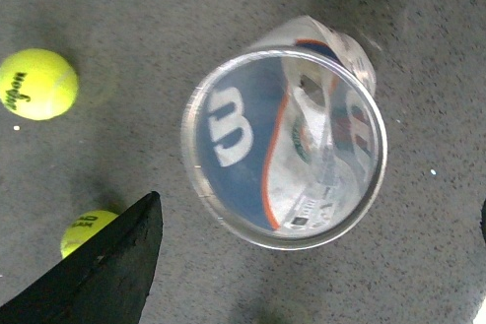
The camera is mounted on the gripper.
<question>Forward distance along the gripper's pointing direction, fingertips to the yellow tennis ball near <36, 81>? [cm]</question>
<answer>Something like 26.7 cm.</answer>
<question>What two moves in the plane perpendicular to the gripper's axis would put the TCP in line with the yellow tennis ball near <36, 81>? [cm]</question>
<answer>In the gripper's own frame, pointing the fingers straight at the yellow tennis ball near <36, 81> calls for a shift of 24.2 cm left and 8.2 cm down.</answer>
